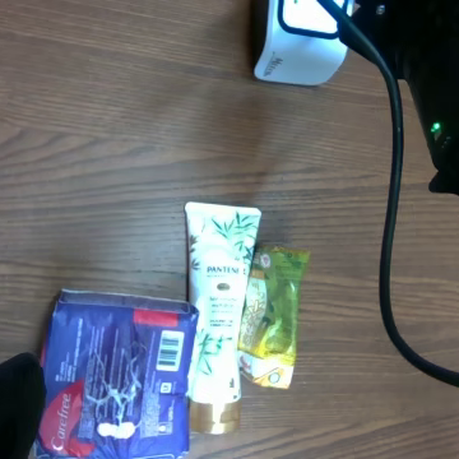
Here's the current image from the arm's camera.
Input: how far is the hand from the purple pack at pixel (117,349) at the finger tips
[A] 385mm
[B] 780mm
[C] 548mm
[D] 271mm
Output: D
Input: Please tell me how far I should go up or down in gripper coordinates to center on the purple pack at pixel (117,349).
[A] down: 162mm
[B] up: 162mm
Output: A
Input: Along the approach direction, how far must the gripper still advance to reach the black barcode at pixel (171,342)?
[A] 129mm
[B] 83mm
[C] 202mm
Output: C
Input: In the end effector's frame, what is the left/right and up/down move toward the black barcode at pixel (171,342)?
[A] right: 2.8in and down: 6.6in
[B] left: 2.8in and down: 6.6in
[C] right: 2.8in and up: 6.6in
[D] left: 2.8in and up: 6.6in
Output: B
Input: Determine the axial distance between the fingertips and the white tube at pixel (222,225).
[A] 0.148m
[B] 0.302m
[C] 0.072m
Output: B
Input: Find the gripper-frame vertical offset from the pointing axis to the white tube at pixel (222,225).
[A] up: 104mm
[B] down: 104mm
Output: B
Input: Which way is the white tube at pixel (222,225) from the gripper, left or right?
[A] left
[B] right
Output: A
